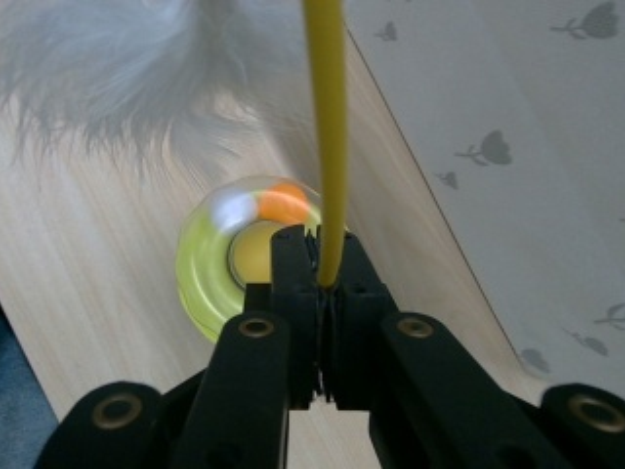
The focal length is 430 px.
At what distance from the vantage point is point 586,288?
0.702 feet

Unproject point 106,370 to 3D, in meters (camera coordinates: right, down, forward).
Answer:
(-0.127, 0.084, 0.249)

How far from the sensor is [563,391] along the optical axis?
64mm

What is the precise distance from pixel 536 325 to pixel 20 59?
0.358 metres

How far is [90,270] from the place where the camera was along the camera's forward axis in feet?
0.829

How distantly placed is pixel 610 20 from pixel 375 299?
5.48 inches

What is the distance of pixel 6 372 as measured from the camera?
0.271 meters

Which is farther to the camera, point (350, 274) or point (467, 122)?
point (467, 122)

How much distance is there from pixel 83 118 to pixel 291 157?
0.137 metres

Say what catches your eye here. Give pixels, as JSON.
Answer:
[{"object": "yellow rod", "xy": [327, 137]}]

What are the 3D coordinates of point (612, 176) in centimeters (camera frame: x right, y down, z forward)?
(11.6, -2.2, 17.6)

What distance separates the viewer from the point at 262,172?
28.2cm

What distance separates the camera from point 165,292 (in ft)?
0.855

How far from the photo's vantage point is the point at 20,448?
254mm

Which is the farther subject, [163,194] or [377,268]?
[377,268]

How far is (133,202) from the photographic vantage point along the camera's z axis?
262mm

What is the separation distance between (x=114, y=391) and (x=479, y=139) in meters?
0.221

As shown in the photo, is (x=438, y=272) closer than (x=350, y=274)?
No
